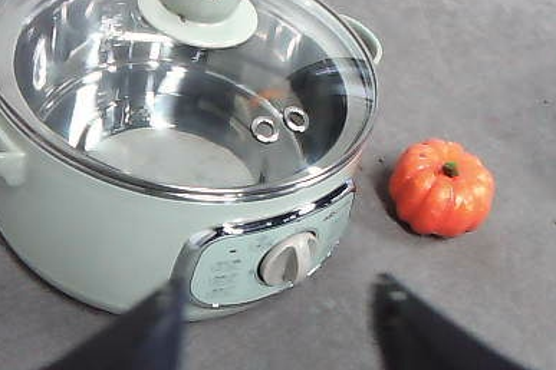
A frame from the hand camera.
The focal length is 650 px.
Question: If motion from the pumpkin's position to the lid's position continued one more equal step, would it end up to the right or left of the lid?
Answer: left

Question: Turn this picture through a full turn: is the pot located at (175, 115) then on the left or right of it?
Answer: left

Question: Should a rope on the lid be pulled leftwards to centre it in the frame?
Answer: no

